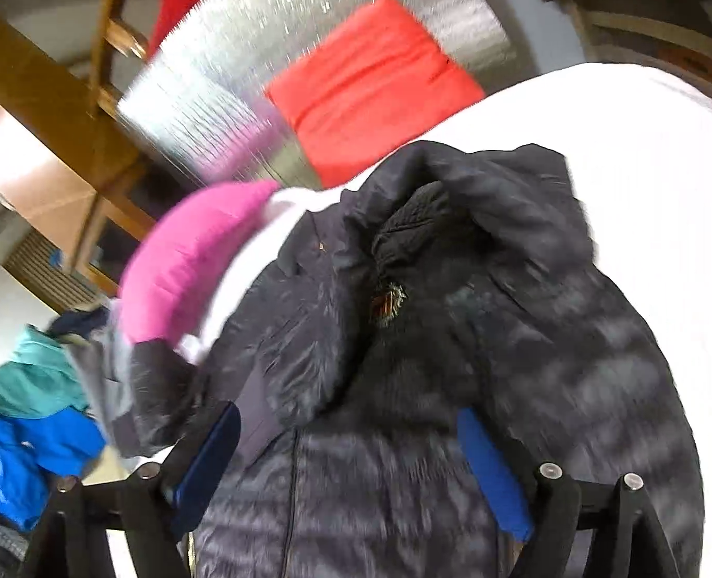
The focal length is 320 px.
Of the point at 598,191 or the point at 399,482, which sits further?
the point at 598,191

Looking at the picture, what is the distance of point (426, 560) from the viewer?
0.11 m

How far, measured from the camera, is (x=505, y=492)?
2.57 inches

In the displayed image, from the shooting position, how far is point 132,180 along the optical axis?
729 mm

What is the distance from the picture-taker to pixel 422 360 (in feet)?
0.66

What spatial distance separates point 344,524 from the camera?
0.502 ft

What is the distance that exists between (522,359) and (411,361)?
3.05 inches

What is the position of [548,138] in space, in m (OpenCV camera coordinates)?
(0.202, -0.162, 0.267)

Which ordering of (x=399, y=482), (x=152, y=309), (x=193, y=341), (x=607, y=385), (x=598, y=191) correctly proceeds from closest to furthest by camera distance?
(x=607, y=385) < (x=399, y=482) < (x=598, y=191) < (x=152, y=309) < (x=193, y=341)

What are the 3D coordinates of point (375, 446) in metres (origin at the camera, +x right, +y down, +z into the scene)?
(0.012, 0.094, 0.175)

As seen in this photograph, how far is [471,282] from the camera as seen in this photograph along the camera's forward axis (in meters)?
0.22

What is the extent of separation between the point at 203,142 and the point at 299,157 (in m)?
0.28

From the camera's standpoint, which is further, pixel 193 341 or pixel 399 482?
pixel 193 341

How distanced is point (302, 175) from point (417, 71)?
1.548ft

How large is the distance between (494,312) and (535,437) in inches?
3.31

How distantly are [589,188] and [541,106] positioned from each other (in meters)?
0.19

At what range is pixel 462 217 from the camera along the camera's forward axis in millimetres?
253

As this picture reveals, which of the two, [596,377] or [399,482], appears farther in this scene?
[399,482]

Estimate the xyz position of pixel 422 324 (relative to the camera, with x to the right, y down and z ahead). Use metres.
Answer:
(0.047, 0.025, 0.224)

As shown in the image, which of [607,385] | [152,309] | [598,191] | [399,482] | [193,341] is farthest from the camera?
[193,341]

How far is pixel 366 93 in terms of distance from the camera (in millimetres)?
550

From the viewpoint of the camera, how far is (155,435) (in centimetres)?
31.9

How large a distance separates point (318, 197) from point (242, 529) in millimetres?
499
